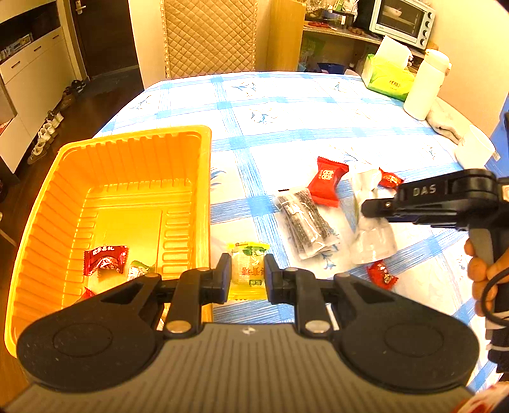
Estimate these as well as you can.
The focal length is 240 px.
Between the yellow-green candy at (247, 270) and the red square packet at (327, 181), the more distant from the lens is the red square packet.
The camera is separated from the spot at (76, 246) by 9.3 inches.
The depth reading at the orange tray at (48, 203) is 8.1 inches.
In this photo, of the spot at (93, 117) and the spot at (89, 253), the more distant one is the spot at (93, 117).
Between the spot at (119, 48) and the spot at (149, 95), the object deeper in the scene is the spot at (119, 48).
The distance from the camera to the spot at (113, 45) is 79.3 inches.
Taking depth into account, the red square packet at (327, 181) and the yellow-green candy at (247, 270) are 6.9 inches apart.
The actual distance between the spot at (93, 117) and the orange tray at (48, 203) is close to 79.7 inches.
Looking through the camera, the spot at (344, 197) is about 11.7 inches away.
